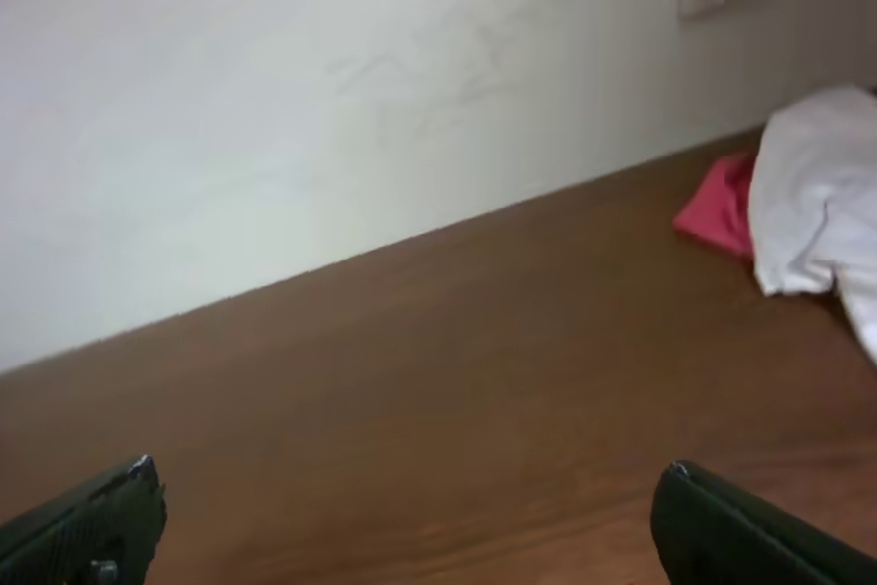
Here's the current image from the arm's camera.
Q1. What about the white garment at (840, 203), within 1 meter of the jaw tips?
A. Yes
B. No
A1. A.

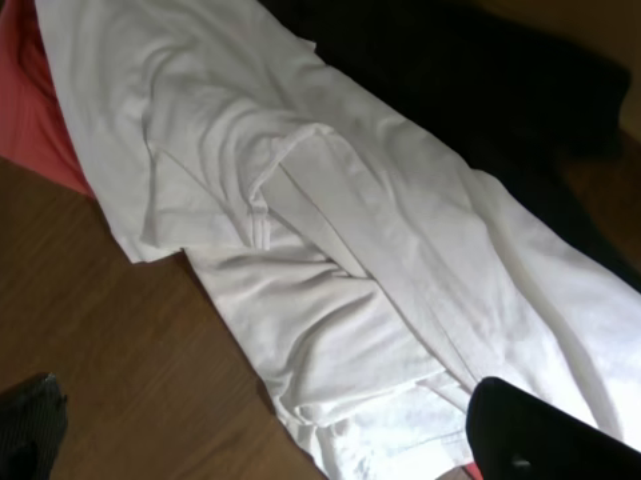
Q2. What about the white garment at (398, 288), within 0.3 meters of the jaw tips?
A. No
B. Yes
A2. B.

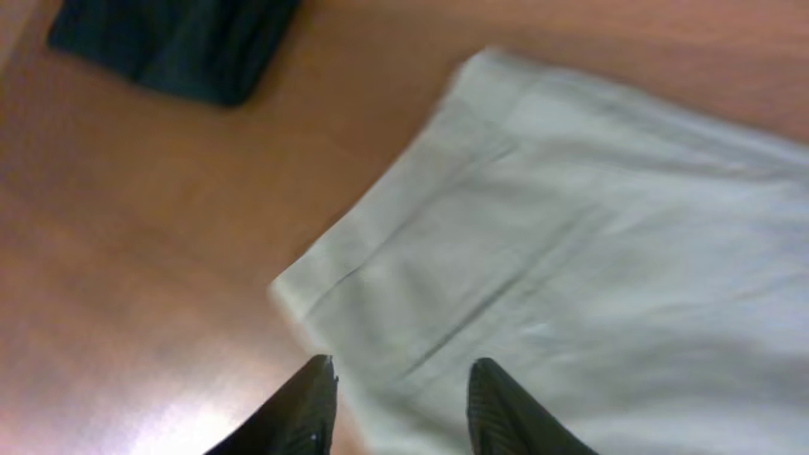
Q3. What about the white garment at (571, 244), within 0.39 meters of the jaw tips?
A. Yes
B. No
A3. A.

